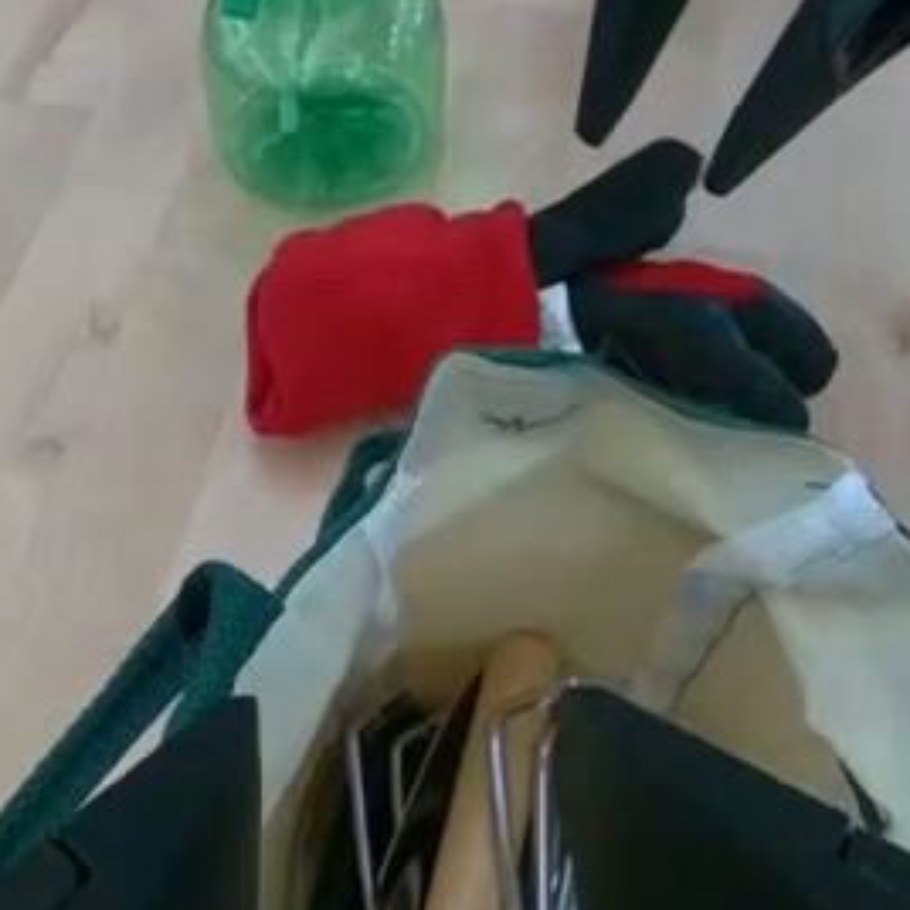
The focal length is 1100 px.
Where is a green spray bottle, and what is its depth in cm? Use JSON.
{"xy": [324, 11], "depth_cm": 36.2}
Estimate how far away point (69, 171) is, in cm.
42.6
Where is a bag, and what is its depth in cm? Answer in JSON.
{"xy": [738, 599], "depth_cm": 17.5}
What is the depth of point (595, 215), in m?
0.319
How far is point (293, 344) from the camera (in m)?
0.322
